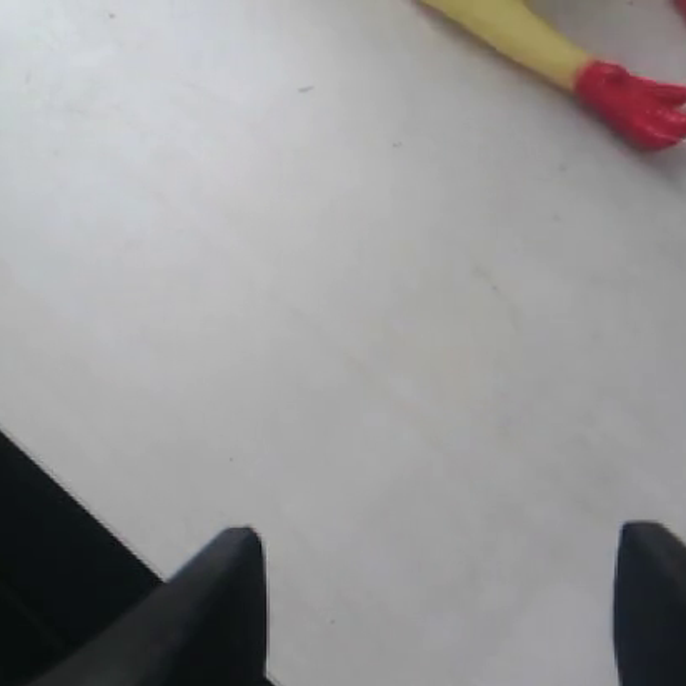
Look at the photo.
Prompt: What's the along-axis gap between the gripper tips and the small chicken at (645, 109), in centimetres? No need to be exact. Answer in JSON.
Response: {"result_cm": 20}

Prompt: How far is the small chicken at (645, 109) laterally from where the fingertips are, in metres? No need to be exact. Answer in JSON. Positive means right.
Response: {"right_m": 0.07}

